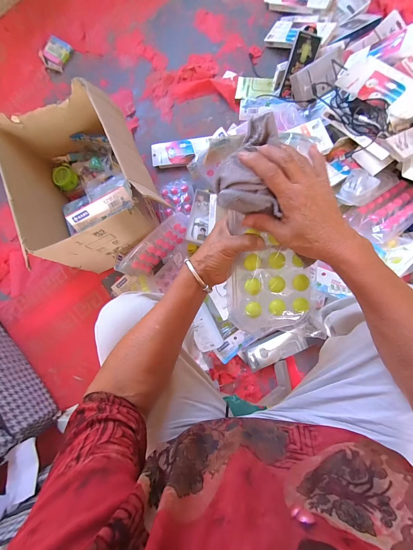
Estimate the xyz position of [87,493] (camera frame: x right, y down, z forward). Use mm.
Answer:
(-85, 156, 179)

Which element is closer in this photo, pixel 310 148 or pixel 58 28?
pixel 310 148

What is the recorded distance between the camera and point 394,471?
0.203 meters

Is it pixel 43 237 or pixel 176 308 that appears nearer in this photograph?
pixel 176 308

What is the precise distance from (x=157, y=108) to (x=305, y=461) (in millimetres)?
1021

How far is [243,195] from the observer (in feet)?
0.899

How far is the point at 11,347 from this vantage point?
83.2cm

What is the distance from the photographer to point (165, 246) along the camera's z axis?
0.730m

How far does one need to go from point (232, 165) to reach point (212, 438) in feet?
0.963

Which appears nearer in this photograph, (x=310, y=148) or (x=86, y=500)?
(x=86, y=500)

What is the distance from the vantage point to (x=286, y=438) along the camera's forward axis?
0.269 metres

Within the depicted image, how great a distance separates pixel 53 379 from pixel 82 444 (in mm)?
758

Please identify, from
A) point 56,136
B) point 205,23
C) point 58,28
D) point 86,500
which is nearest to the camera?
point 86,500

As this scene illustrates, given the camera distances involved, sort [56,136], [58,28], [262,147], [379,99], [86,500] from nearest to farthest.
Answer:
[86,500] < [262,147] < [379,99] < [56,136] < [58,28]

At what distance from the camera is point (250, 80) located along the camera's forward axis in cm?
81.3

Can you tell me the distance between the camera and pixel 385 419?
12.14 inches

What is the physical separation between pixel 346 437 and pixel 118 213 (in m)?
0.547

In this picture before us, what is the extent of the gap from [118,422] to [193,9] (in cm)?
124.5

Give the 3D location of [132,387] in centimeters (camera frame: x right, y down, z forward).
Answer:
(-8.5, 12.9, 28.8)

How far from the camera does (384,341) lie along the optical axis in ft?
0.900

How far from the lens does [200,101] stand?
845 millimetres

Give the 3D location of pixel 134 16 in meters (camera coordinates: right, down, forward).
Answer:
(-0.260, -0.931, 0.904)

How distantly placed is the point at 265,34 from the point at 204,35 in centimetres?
21.0
